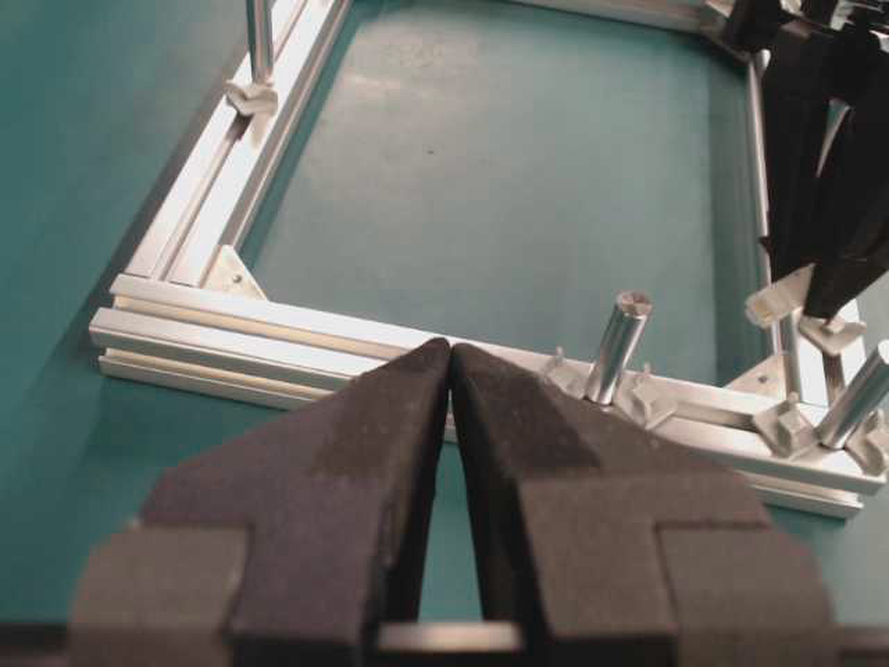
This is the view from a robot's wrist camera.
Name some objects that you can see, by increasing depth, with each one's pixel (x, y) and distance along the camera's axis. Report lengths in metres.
1. silver metal rod: [621, 336]; 0.311 m
2. silver metal rod: [870, 385]; 0.311 m
3. aluminum frame: [185, 313]; 0.353 m
4. silver metal rod: [789, 336]; 0.377 m
5. triangular corner bracket: [228, 274]; 0.378 m
6. silver metal rod: [260, 34]; 0.420 m

